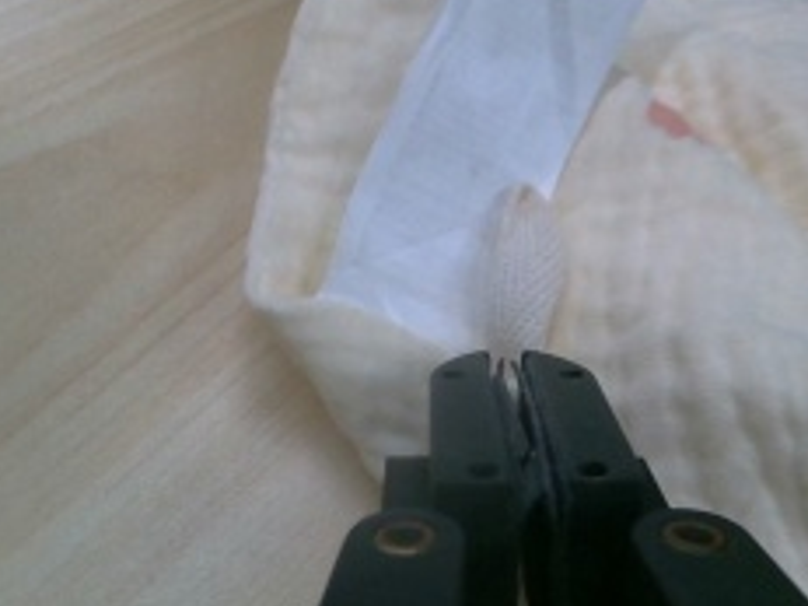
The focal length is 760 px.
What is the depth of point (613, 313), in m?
0.12
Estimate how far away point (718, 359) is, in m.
0.10
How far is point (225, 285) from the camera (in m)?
0.13
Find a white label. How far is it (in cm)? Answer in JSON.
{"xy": [487, 113], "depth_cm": 13.4}
